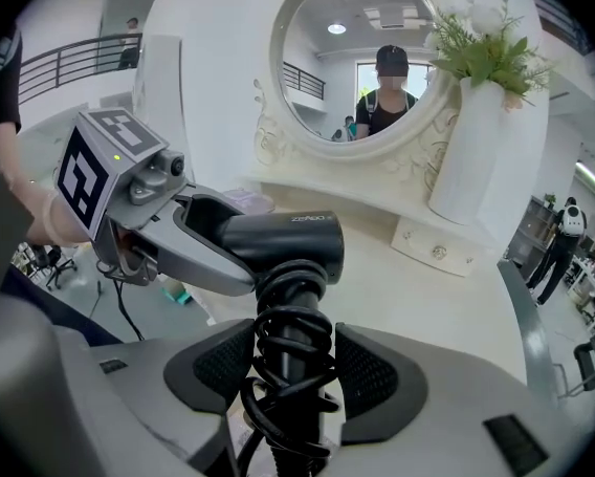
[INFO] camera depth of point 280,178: 15.9 inches
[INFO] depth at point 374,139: 11.8 inches
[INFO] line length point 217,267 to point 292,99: 20.9 inches
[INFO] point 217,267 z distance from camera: 3.9 inches
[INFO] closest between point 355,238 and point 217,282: point 217,282
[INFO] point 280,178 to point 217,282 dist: 14.1 inches
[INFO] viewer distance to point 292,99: 15.3 inches
